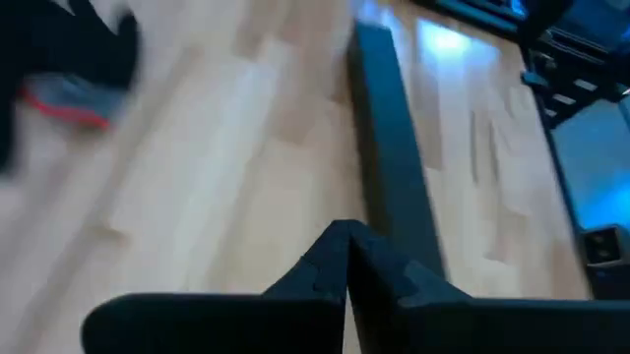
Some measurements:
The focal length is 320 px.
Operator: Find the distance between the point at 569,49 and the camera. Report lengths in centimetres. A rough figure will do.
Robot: Around 60 cm.
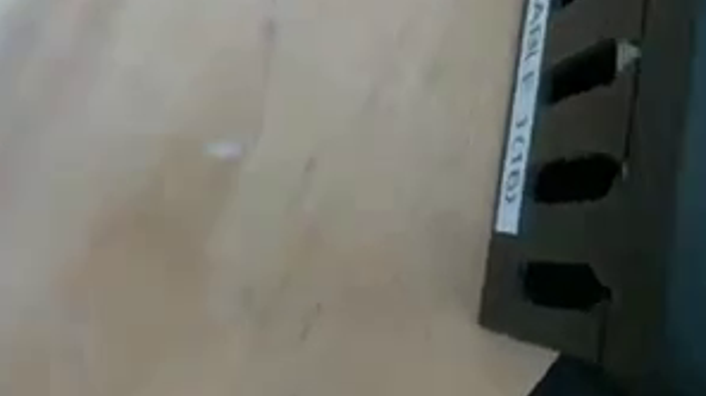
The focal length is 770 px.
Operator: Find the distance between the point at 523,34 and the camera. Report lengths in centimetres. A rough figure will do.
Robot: Around 13 cm.
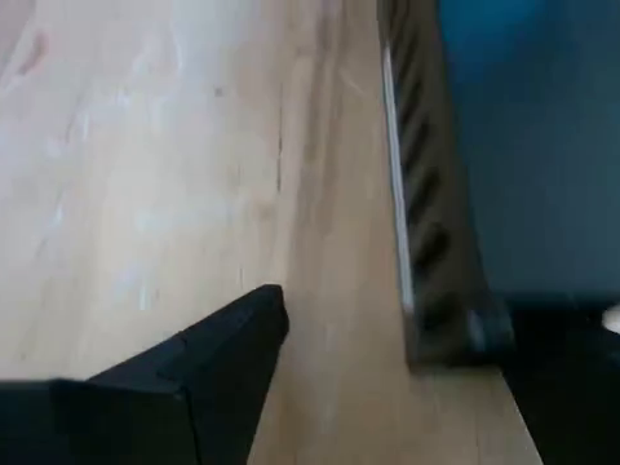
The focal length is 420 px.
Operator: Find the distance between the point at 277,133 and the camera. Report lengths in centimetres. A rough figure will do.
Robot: Around 13 cm.
